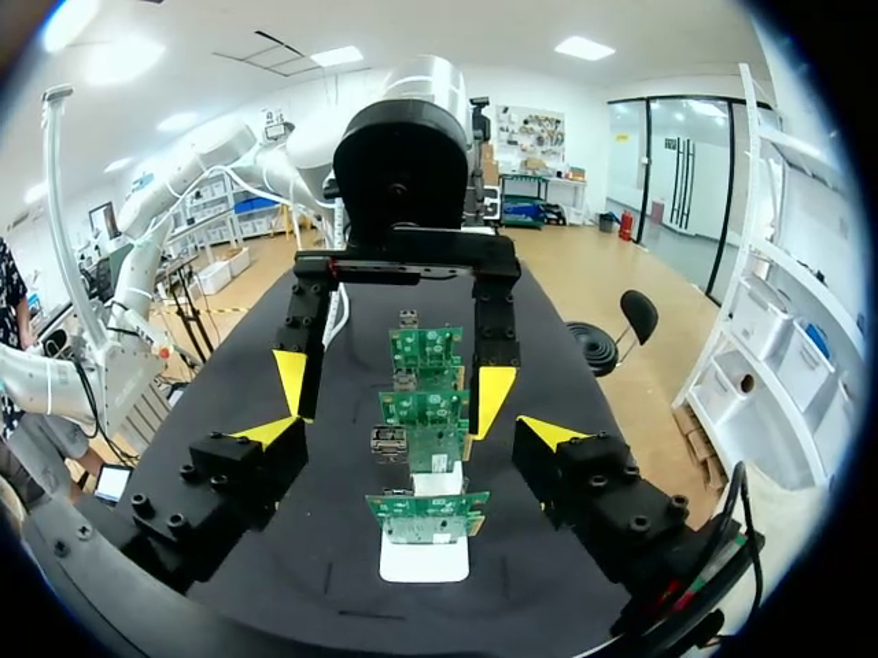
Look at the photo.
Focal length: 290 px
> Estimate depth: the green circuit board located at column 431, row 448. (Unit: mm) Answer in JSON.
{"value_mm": 228}
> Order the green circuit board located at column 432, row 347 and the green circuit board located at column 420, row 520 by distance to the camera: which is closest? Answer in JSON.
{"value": "green circuit board located at column 420, row 520"}
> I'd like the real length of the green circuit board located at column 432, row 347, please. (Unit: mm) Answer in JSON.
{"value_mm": 58}
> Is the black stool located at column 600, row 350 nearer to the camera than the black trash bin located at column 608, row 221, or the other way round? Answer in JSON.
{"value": "black stool"}
